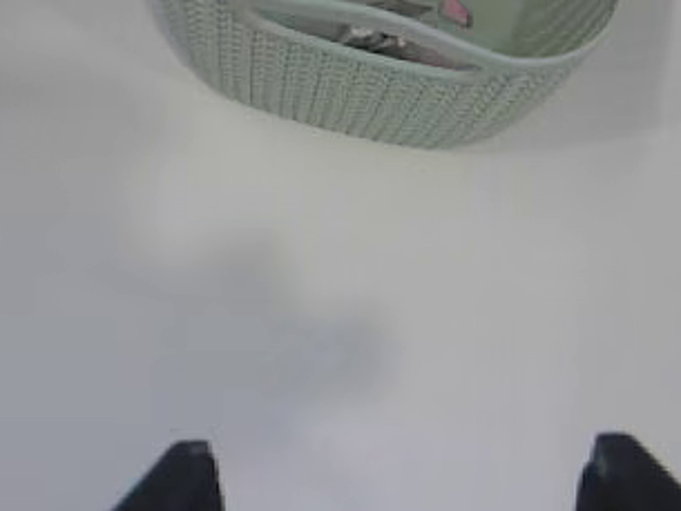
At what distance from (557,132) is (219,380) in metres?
0.158

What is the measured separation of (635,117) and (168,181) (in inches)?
7.08

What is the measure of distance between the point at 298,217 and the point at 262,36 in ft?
0.258

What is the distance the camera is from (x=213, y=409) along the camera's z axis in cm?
35.6

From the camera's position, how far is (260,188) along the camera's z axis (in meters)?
0.386

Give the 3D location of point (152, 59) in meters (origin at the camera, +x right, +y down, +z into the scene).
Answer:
(-0.067, -0.071, 0.398)

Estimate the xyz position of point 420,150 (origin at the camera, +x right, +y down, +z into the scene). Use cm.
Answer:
(3.0, -3.9, 40.1)

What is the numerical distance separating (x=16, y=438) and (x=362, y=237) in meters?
0.130

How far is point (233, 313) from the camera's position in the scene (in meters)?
0.368

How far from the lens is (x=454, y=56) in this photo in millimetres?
309

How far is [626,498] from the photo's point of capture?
0.100m

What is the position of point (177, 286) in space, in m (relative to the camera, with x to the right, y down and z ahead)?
(-0.054, 0.010, 0.369)

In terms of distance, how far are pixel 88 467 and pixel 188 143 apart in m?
0.116

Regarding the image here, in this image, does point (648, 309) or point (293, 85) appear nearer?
point (293, 85)

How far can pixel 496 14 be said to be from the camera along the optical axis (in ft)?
1.390

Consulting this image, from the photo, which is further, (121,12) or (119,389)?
(121,12)

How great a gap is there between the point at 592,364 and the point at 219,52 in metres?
0.166

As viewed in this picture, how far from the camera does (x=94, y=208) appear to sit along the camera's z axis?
37.5 cm

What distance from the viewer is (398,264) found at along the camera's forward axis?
0.383m

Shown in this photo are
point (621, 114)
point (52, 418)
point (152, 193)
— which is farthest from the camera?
point (621, 114)

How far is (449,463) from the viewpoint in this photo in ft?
1.184

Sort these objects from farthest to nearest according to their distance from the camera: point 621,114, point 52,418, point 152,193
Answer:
1. point 621,114
2. point 152,193
3. point 52,418
